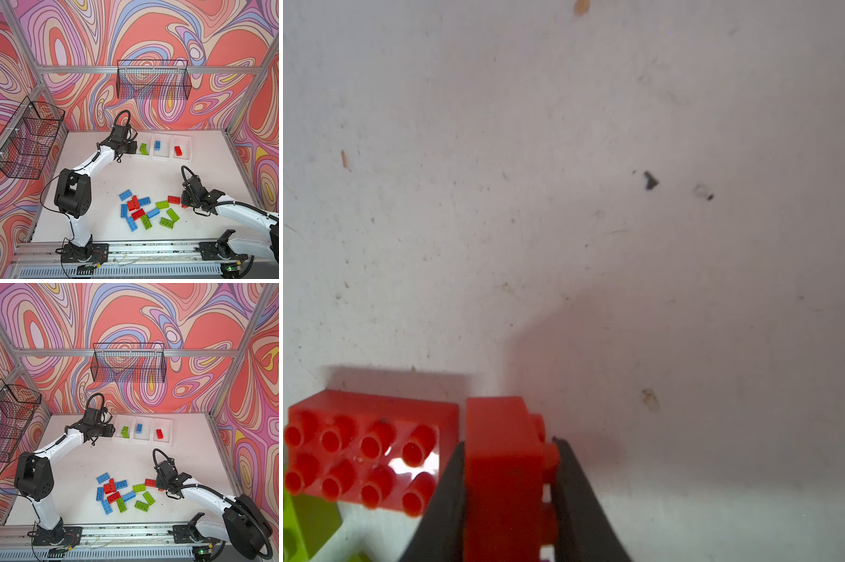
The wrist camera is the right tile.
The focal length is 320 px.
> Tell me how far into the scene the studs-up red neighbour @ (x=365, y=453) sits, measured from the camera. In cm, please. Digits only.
10.1
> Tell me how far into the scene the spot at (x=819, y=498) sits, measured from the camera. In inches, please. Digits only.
4.8
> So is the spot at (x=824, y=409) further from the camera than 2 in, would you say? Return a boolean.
True
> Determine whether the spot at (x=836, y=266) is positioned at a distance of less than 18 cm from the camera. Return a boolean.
True
